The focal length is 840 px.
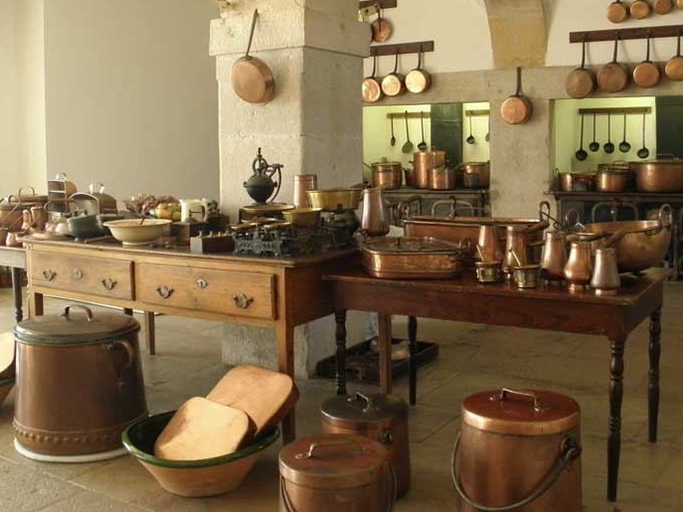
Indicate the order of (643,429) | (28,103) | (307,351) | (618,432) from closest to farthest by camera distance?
1. (618,432)
2. (643,429)
3. (307,351)
4. (28,103)

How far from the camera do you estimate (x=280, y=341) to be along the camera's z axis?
3740 millimetres

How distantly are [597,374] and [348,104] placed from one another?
225cm

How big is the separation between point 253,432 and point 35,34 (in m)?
6.90

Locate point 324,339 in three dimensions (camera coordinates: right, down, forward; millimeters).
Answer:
(-104, 513, 5208)

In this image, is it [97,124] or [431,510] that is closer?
[431,510]

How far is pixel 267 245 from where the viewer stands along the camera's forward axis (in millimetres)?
3819

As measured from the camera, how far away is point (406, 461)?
10.9 feet

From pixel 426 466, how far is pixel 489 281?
2.81 feet

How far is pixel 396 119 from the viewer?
36.7ft

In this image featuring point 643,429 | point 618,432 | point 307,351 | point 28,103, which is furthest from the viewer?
point 28,103

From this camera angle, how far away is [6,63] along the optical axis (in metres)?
9.04

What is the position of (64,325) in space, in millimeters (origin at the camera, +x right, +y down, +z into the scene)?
(-1251, 313, 3819)

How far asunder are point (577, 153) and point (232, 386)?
24.3ft

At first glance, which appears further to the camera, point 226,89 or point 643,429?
point 226,89

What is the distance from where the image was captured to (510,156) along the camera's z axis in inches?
380

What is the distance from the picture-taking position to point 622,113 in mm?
9873

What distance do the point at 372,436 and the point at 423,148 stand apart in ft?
26.4

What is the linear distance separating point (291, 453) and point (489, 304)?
1.06 metres

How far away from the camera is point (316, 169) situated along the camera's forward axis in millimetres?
5030

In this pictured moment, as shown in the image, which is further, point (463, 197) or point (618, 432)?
point (463, 197)

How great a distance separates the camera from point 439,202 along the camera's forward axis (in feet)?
32.4

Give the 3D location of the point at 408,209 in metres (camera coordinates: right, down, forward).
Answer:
(0.59, -0.41, 7.45)
